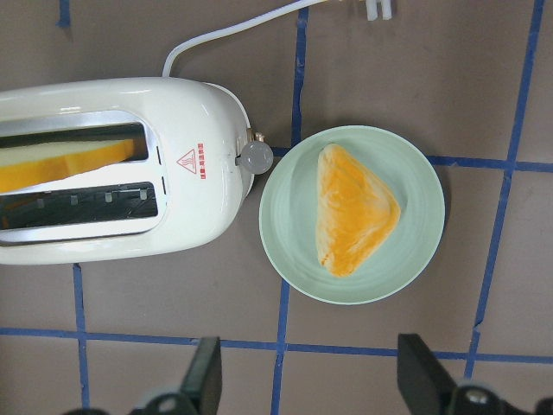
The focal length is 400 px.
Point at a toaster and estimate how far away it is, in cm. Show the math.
Pixel: (169, 199)
Endpoints: (121, 79), (130, 256)
Span in pixels = sqrt((130 - 121)**2 + (256 - 79)**2) = 177 px
True span ~ 12.9 cm
Distance from the camera = focal length * true span / span in pixels = 400 * 12.9 / 177 = 29.2 cm
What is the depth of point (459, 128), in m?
0.43
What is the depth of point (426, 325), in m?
0.48
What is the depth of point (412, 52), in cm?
41.4
